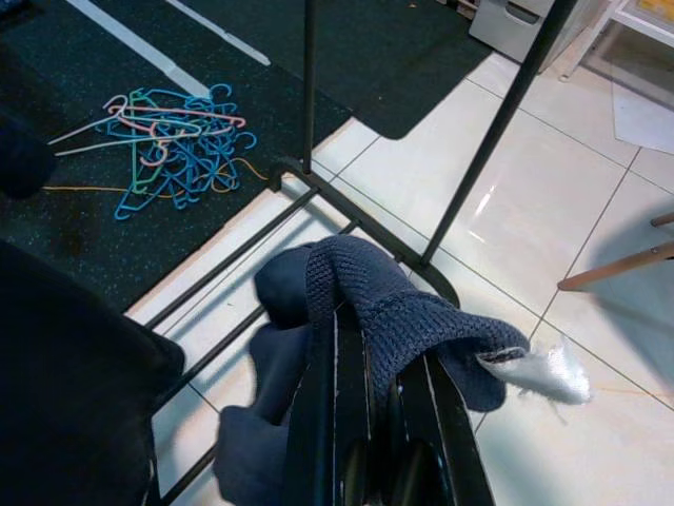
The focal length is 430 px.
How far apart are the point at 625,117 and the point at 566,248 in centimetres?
52.4

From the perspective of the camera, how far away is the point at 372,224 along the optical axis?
0.792 meters

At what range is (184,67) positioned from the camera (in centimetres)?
110.8

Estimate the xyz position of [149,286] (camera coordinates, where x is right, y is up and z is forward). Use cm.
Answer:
(-38.0, -6.8, 81.9)

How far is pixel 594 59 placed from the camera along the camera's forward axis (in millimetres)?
1330

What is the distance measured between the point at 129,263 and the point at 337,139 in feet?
1.829

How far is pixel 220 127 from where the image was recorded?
1003mm

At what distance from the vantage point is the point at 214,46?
115.3 cm

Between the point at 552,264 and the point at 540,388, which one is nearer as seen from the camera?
the point at 540,388

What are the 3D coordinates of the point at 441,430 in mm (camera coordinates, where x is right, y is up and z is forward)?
(15, -28, 68)

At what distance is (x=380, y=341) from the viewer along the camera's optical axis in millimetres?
78

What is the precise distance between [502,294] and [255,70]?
0.843 metres

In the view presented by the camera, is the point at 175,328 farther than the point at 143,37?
No

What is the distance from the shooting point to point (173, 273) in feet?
2.762

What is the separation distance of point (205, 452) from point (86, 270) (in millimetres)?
421

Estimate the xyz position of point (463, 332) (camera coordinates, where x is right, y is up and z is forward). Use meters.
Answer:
(0.022, -0.015, 0.078)

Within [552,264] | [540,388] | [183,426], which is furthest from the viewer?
[552,264]

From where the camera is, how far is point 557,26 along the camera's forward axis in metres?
0.381

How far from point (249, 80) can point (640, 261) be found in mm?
973

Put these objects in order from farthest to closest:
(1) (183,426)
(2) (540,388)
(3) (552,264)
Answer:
(3) (552,264)
(1) (183,426)
(2) (540,388)

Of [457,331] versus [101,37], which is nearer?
[457,331]

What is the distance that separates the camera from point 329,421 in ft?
0.217

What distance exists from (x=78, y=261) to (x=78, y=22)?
74.0cm
